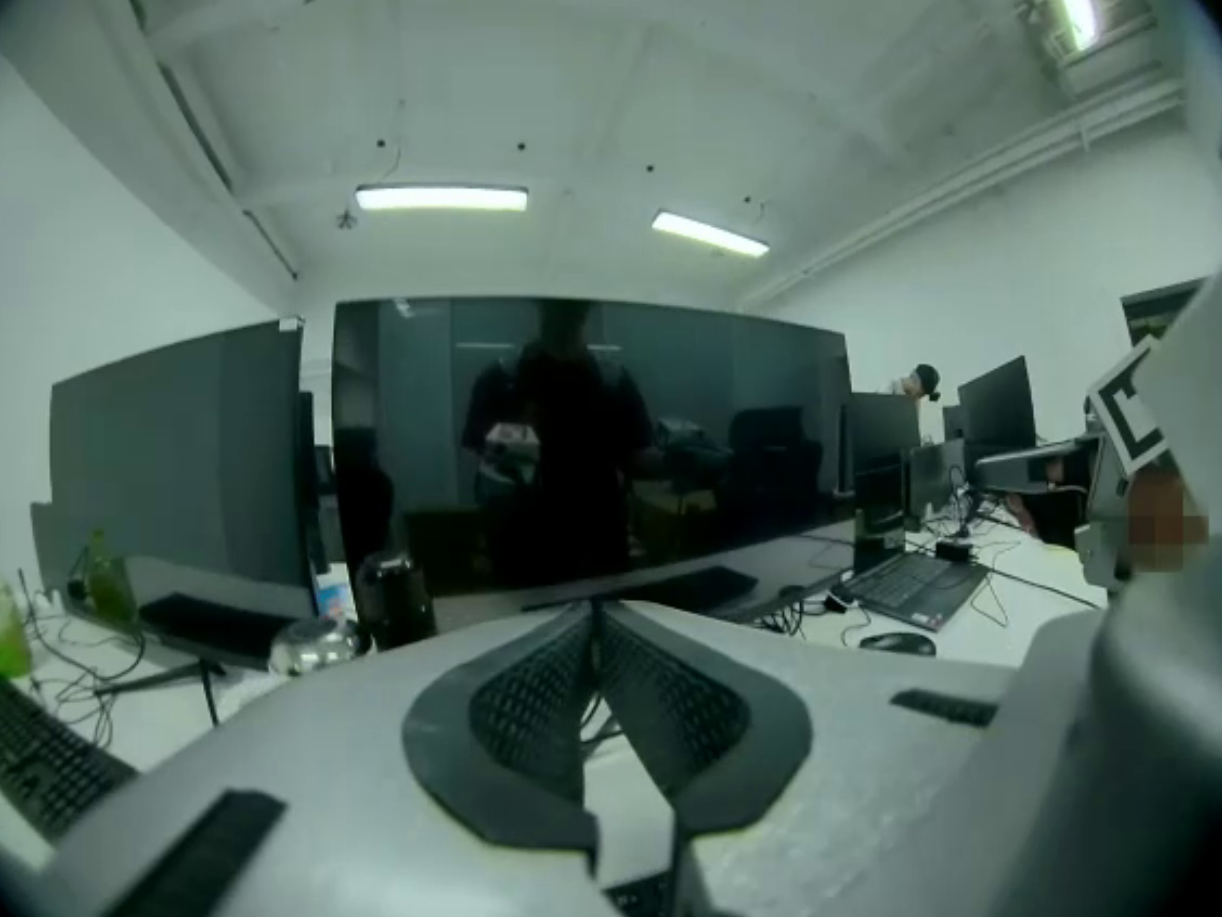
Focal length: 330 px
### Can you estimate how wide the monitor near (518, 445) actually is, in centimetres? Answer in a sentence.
Edge to edge, the monitor near (518, 445) spans 26.2 centimetres.

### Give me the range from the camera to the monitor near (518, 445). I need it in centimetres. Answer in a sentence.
The monitor near (518, 445) has a depth from the camera of 28.1 centimetres.

